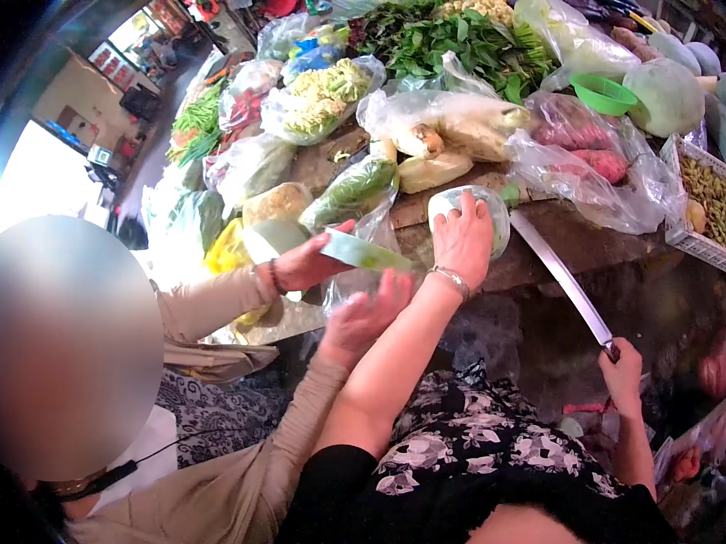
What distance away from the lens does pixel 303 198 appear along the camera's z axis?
65.3 centimetres

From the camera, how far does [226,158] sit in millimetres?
688

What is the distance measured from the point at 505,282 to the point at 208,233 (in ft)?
2.667

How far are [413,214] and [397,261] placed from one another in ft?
0.804

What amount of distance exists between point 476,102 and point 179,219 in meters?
0.888

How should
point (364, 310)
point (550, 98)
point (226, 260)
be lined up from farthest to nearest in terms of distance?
point (226, 260) > point (550, 98) > point (364, 310)

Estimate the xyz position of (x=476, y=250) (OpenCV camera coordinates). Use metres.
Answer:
(0.137, -0.026, 0.318)

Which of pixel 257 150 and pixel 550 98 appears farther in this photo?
pixel 257 150

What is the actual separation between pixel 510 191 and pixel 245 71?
123.0 centimetres

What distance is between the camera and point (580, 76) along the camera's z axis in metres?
0.376

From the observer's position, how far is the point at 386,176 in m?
0.512

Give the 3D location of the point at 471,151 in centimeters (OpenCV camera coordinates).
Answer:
(20.8, -24.0, 48.3)

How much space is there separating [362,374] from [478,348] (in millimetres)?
902

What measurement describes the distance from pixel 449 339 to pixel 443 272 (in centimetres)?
91.3

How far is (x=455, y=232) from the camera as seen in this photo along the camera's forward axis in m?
0.337

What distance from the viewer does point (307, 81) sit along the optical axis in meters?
0.733

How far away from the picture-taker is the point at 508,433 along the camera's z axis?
0.779ft

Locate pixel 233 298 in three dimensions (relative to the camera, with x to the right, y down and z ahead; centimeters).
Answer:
(-21.2, 4.1, 41.7)

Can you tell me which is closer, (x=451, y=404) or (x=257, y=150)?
(x=451, y=404)

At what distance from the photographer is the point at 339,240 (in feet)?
1.213

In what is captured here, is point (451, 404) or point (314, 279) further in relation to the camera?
point (314, 279)

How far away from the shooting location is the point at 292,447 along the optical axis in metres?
0.324

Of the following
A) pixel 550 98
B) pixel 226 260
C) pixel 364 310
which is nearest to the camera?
pixel 364 310
